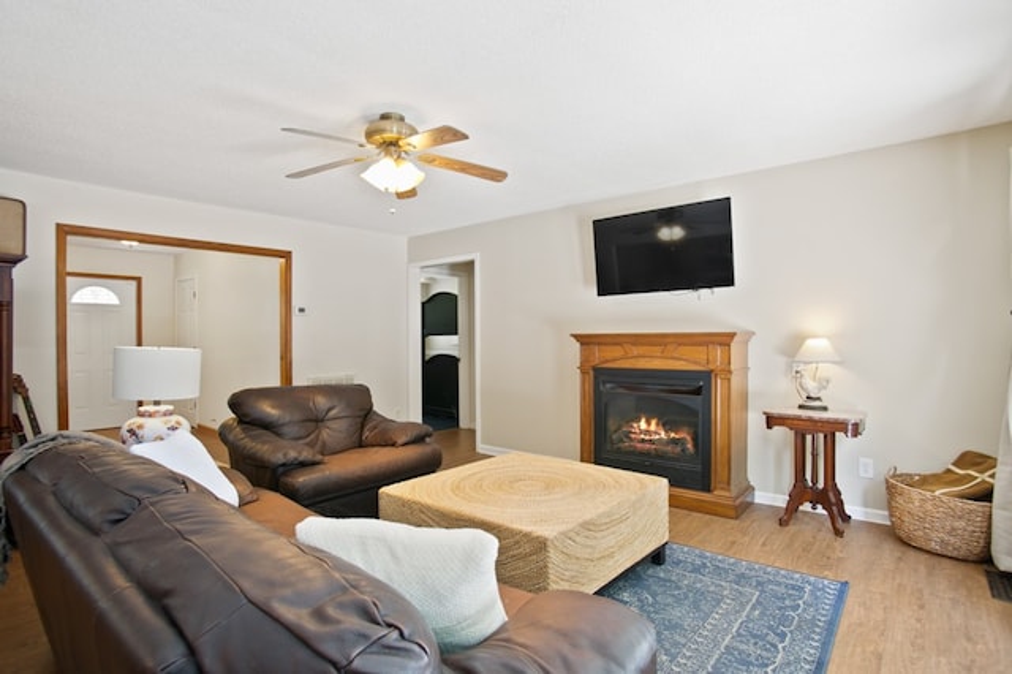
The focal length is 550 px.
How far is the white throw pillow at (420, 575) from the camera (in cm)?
102.5
